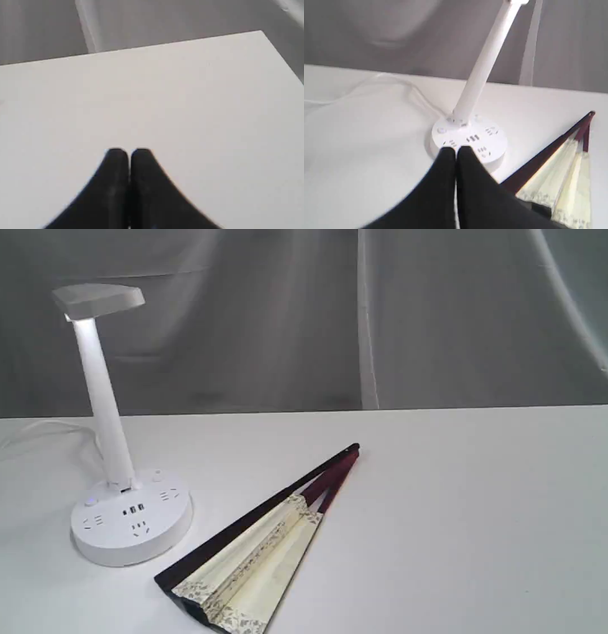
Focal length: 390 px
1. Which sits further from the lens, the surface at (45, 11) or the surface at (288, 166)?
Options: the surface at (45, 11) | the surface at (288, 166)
the surface at (45, 11)
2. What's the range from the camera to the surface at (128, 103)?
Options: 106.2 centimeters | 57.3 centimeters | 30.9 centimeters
57.3 centimeters
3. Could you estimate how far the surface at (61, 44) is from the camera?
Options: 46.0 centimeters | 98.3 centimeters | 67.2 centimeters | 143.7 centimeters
143.7 centimeters
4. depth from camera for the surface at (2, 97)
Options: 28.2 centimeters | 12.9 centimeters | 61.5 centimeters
61.5 centimeters
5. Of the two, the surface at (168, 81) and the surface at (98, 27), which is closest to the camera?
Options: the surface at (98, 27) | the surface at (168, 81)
the surface at (168, 81)
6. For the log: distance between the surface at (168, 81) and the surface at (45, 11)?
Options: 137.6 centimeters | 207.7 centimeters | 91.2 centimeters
91.2 centimeters
